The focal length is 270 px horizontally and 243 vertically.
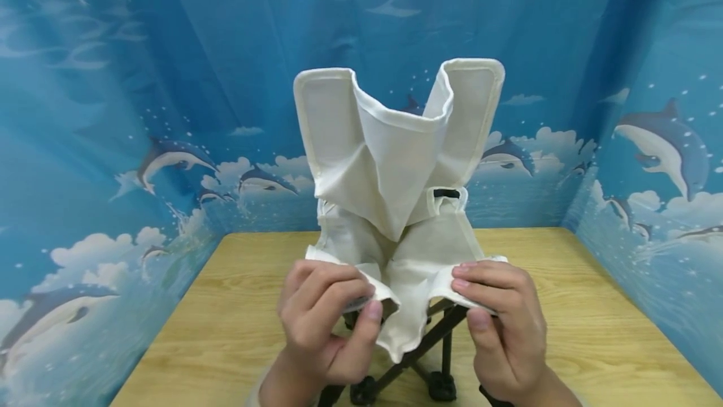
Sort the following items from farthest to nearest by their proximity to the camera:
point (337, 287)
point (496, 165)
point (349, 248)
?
1. point (496, 165)
2. point (349, 248)
3. point (337, 287)

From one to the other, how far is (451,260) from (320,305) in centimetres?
21.6

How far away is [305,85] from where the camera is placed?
0.26m

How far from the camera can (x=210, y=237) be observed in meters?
0.74

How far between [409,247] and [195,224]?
1.815 feet

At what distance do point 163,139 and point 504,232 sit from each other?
0.88 metres

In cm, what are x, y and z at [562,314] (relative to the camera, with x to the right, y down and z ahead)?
(40.8, 25.0, 54.6)

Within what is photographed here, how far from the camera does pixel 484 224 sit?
30.07 inches

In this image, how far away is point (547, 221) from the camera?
0.78m

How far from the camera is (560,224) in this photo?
791mm

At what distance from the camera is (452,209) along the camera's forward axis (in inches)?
12.82

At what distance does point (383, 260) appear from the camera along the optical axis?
16.50 inches

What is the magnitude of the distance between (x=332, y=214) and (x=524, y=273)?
0.21 meters

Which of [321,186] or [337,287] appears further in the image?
[321,186]

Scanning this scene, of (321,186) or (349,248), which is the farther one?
(349,248)

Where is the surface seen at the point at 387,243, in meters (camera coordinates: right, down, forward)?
(0.040, 0.068, 0.417)

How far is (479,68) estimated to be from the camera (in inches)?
9.54

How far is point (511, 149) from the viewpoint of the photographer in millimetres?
618

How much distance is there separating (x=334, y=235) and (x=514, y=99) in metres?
0.47

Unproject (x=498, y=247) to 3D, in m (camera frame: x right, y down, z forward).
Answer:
(0.361, 0.128, 0.710)

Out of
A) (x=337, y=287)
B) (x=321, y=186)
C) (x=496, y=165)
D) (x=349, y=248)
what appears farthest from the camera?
(x=496, y=165)

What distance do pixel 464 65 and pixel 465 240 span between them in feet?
0.71

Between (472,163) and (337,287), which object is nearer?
(337,287)
